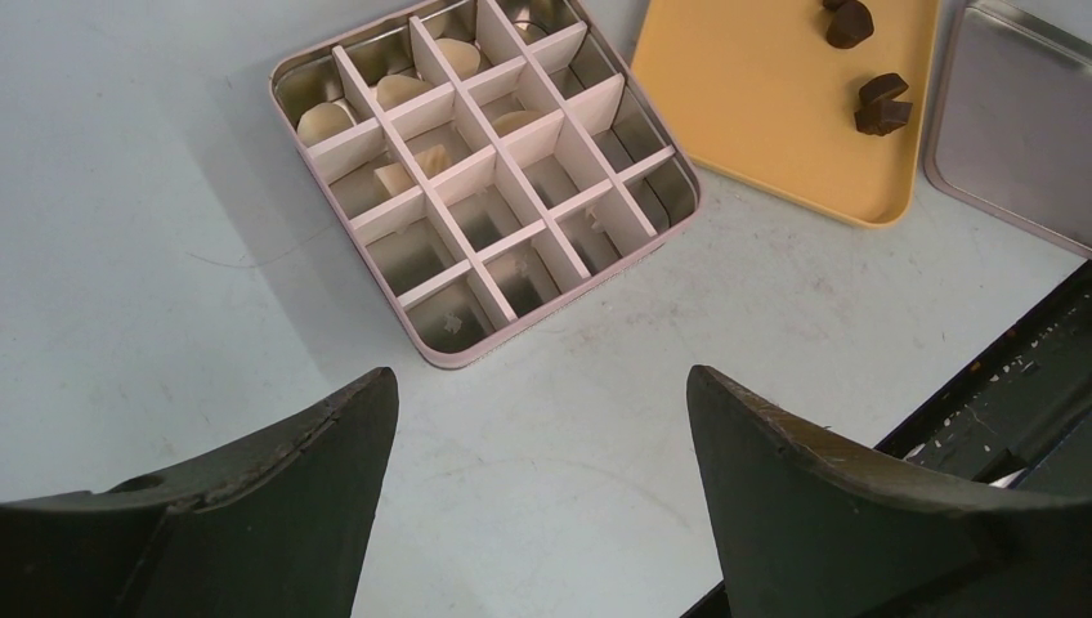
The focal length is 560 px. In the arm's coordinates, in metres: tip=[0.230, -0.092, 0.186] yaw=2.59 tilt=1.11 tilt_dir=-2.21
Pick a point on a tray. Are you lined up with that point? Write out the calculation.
Tray: at (510, 243)
Spot straight below the gripper: (495, 406)
Error right in the image ≈ 0.004 m
Error up in the image ≈ 0.082 m
Image right, in the arm's axes = (cos(yaw), sin(yaw)) = (cos(2.59), sin(2.59)) = (-0.852, 0.524)
Image up, in the arm's axes = (-sin(yaw), cos(yaw)) = (-0.524, -0.852)
Move = error right * image right + error up * image up = 0.004 * (-0.852, 0.524) + 0.082 * (-0.524, -0.852) = (-0.046, -0.068) m
New position = tip + move = (0.230, -0.092) + (-0.046, -0.068) = (0.184, -0.160) m
Distance to move = sqrt((-0.046)^2 + (-0.068)^2) = 0.082 m
Lined up (within 0.02 m)? 0.082 >= 0.02, so no
